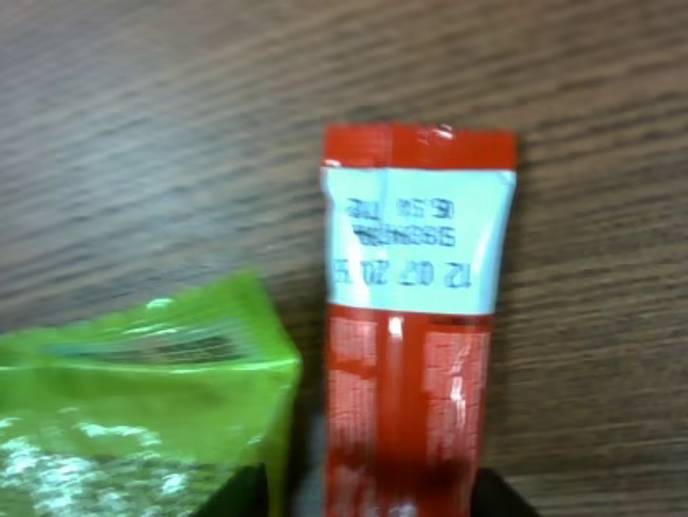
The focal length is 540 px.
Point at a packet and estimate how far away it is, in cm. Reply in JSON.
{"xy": [418, 180], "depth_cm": 9.2}
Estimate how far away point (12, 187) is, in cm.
12.5
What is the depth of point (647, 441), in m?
0.097
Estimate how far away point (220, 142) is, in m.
0.110
